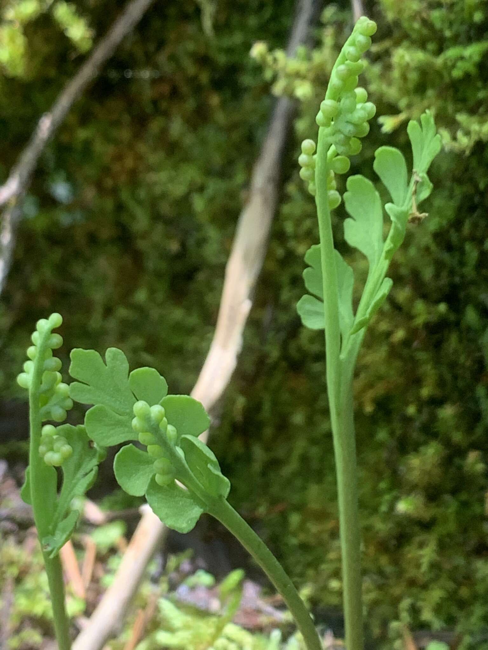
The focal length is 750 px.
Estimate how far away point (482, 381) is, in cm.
9.5
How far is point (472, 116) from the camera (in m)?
0.091
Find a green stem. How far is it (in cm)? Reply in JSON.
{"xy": [342, 407], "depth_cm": 7.2}
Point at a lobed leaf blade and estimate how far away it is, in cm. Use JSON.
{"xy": [363, 219], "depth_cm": 7.5}
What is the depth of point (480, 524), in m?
0.096
